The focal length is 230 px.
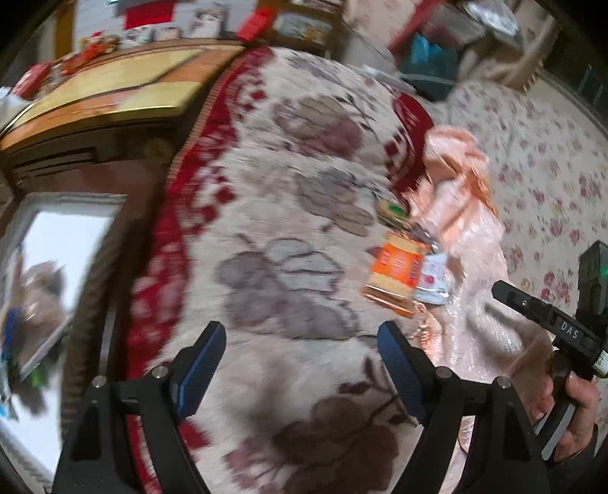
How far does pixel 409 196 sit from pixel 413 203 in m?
0.034

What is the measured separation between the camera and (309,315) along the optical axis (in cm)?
20.4

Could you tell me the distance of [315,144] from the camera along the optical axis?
0.380 meters

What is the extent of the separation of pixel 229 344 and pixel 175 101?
18.18 inches

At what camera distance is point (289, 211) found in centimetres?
28.0

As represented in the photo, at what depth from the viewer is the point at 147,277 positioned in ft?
0.665

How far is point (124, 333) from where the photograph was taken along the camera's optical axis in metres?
0.168

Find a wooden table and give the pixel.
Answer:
(110, 87)

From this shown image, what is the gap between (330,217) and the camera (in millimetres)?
298

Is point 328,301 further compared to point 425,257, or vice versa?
point 425,257

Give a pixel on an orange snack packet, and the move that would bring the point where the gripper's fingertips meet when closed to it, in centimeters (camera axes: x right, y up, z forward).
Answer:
(395,272), offset (11.0, 2.3, 12.3)

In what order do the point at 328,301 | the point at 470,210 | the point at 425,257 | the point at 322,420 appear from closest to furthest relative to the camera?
the point at 322,420 → the point at 328,301 → the point at 425,257 → the point at 470,210

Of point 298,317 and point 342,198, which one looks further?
point 342,198

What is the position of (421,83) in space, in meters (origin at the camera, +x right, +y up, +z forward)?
(0.421, 0.625, 0.552)

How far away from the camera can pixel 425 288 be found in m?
0.257

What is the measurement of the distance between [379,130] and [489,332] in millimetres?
393

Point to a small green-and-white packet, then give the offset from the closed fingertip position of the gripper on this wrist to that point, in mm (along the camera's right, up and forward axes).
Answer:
(391, 211), offset (140, 112, 202)

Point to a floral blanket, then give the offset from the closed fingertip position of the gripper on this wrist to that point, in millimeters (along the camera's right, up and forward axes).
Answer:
[289,213], offset (-13, 94, 148)

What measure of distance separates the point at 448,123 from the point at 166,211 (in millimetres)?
736

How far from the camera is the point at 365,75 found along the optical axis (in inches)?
17.69

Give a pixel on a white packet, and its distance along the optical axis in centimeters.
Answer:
[431,279], 26.2 centimeters

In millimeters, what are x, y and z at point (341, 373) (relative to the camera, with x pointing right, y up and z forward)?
(38, -105, 200)

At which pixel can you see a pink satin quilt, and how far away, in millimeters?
(467,213), 330 millimeters
